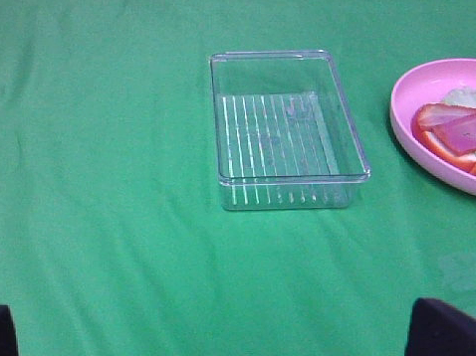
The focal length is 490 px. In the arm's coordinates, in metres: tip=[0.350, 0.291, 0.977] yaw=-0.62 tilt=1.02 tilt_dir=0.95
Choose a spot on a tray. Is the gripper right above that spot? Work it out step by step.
Tray: pixel (288, 129)
Going straight down, the gripper lands: below the image
Gap right in the image ≈ 0.092 m
Gap up in the image ≈ 0.346 m
Image right, in the arm's axes = (cos(yaw), sin(yaw)) = (cos(-0.62), sin(-0.62)) = (0.814, -0.581)
Image up, in the arm's axes = (-sin(yaw), cos(yaw)) = (0.581, 0.814)
Move = gap right × image right + gap up × image up = 0.092 × (0.814, -0.581) + 0.346 × (0.581, 0.814) = (0.276, 0.228) m
Target = tip + move = (0.350, 0.291) + (0.276, 0.228) = (0.626, 0.519) m
Distance to move = √(0.276² + 0.228²) = 0.358 m
Lined up (within 0.02 m)? 0.358 ≥ 0.02, so no
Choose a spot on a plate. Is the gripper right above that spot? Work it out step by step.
Plate: pixel (407, 139)
Going straight down, the gripper lands: below the image
Gap right in the image ≈ 0.202 m
Gap up in the image ≈ 0.304 m
Image right, in the arm's axes = (cos(yaw), sin(yaw)) = (cos(-0.62), sin(-0.62)) = (0.814, -0.581)
Image up, in the arm's axes = (-sin(yaw), cos(yaw)) = (0.581, 0.814)
Move = gap right × image right + gap up × image up = 0.202 × (0.814, -0.581) + 0.304 × (0.581, 0.814) = (0.341, 0.130) m
Target = tip + move = (0.350, 0.291) + (0.341, 0.130) = (0.691, 0.421) m
Distance to move = √(0.341² + 0.130²) = 0.365 m
Lined up (within 0.02 m)? 0.365 ≥ 0.02, so no
